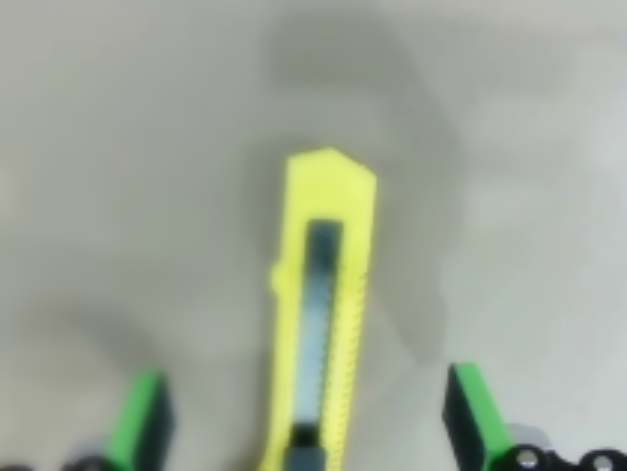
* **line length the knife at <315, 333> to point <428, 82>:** 7.5 centimetres
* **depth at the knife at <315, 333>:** 14.4 centimetres
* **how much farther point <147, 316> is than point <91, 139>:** 2.1 centimetres
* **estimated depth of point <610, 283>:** 15.4 centimetres
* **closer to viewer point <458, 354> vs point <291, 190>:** Point <291, 190>
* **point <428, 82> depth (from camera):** 12.5 centimetres
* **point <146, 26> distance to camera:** 11.5 centimetres
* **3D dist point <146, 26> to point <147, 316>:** 8.1 centimetres
